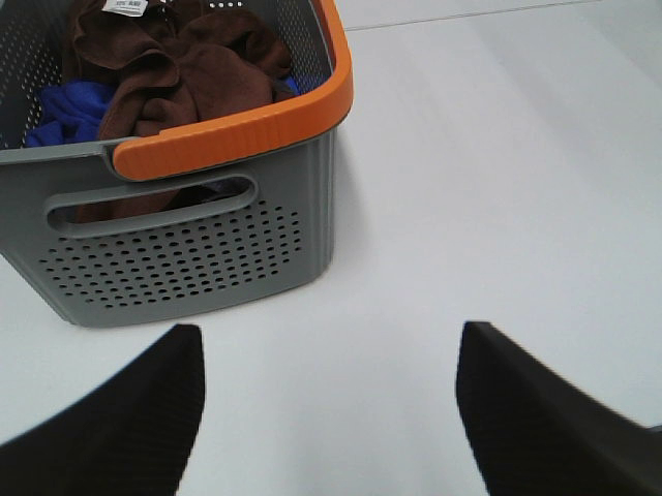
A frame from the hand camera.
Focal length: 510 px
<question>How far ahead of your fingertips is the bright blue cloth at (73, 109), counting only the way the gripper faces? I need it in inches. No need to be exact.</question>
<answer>14 inches</answer>
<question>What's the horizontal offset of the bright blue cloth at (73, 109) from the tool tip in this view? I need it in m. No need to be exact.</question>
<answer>left by 0.22 meters</answer>
